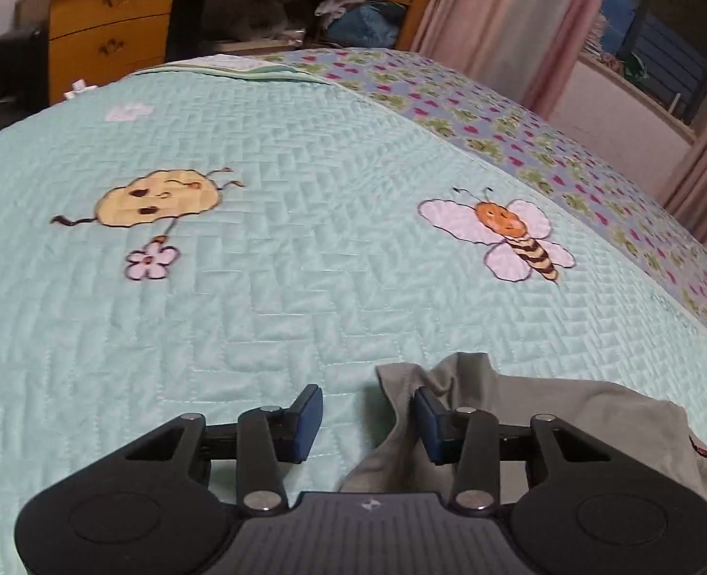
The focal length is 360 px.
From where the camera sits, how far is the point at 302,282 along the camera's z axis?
0.21 meters

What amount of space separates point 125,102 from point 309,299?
34.8 cm

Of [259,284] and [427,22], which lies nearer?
[259,284]

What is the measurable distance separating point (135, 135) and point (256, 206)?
163mm

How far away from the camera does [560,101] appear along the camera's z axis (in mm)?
1539

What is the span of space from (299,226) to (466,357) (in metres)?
0.14

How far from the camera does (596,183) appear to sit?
0.63 m

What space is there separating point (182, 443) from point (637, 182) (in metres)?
2.23

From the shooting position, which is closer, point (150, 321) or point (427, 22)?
point (150, 321)

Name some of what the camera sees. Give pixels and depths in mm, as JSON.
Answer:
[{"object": "mint quilted bedcover", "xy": [268, 323], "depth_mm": 182}, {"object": "floral sheet", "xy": [534, 134], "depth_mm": 725}, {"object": "grey-green T-shirt", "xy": [607, 412], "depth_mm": 191}]

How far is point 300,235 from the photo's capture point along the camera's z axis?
0.23 metres

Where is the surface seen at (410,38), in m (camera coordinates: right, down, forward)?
(0.266, -1.256, 1.498)

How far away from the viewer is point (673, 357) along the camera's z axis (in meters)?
0.28

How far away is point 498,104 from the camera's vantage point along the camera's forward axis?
0.85 meters

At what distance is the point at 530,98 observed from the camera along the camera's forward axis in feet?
5.04

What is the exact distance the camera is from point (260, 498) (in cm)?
5.9

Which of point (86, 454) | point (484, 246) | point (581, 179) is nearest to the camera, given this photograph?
point (86, 454)

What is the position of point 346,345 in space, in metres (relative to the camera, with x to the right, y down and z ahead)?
(-0.004, 0.030, 0.185)
